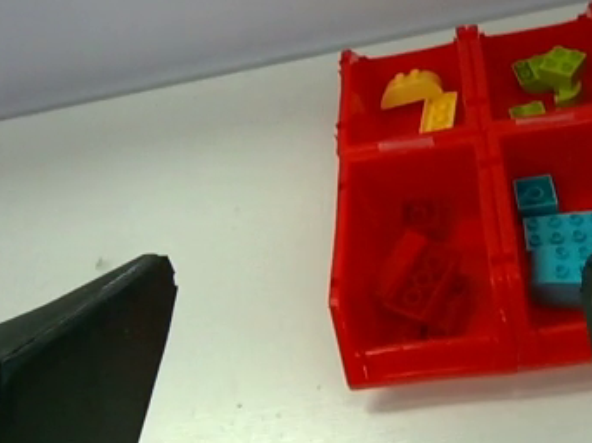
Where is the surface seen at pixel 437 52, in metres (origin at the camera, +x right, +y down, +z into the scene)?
(0.140, -0.167, 0.656)

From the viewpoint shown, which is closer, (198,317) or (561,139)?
(561,139)

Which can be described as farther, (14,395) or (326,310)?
(326,310)

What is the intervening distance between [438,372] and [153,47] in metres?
0.557

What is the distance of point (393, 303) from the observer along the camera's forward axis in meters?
0.510

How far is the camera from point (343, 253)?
1.629ft

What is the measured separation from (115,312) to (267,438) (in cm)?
41.4

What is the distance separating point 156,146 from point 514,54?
397mm

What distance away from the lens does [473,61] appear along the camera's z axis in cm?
57.4

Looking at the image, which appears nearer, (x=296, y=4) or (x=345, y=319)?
(x=345, y=319)

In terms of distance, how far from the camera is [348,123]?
1.896 feet

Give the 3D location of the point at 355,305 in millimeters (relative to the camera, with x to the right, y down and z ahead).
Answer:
(44, 60, 496)

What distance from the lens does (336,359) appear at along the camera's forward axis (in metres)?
0.534

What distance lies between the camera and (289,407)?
523mm

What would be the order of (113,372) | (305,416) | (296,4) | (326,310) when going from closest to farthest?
(113,372), (305,416), (326,310), (296,4)

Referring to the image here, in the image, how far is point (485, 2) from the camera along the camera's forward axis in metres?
0.741

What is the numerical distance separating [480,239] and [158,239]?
0.311m

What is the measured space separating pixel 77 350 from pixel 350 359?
1.251 feet

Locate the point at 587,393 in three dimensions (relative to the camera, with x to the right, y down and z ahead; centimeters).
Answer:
(19.7, 11.7, 44.9)

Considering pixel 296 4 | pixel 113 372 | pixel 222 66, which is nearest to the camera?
pixel 113 372

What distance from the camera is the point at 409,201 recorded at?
57.3cm

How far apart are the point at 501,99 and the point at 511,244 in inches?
9.08

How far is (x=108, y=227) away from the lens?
714 millimetres
